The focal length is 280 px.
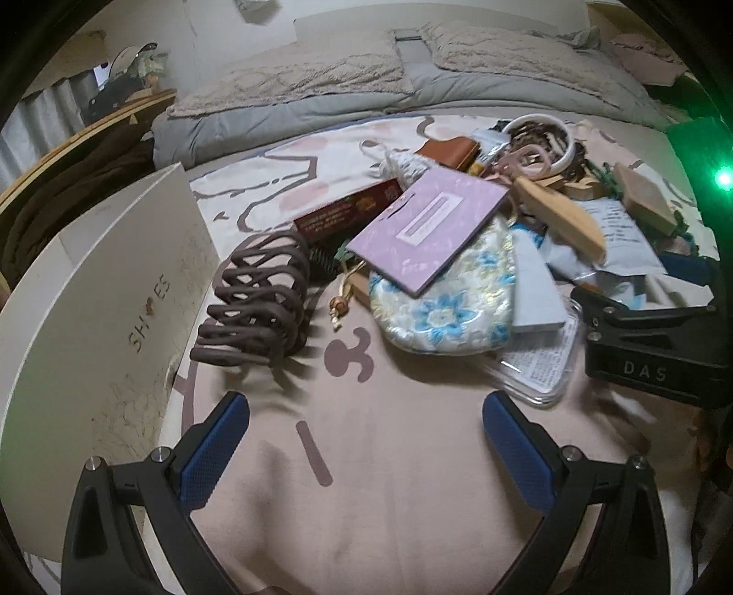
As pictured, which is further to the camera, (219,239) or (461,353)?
(219,239)

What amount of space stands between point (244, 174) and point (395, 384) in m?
0.414

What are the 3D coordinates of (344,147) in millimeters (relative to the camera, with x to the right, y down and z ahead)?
(-28, -248, 364)

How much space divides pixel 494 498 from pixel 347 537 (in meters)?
0.065

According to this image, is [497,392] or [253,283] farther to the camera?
[253,283]

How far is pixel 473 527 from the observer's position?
8.6 centimetres

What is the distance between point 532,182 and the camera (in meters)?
0.178

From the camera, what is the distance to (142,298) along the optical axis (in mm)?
147

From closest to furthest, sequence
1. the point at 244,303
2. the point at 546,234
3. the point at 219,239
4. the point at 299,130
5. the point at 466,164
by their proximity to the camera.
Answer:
the point at 244,303 < the point at 546,234 < the point at 466,164 < the point at 219,239 < the point at 299,130

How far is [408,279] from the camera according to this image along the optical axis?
0.482 ft

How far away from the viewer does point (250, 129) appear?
0.565 metres

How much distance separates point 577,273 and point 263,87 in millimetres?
810

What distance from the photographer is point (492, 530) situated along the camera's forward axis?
8.3 cm

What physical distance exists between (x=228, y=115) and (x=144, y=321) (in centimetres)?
69.4

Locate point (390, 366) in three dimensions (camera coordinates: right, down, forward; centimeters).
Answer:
(1.4, 2.7, 14.7)

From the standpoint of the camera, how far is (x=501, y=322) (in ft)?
0.377

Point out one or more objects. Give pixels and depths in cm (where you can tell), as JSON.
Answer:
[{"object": "floral pouch", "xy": [449, 298], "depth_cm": 13.2}, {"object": "white shoe box", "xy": [92, 321]}, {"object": "grey duvet", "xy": [284, 105], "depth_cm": 56.0}, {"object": "lilac card", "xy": [426, 229], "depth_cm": 16.0}, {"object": "pink sheet", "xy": [390, 481], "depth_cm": 10.8}]

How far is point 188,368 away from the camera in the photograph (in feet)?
0.542
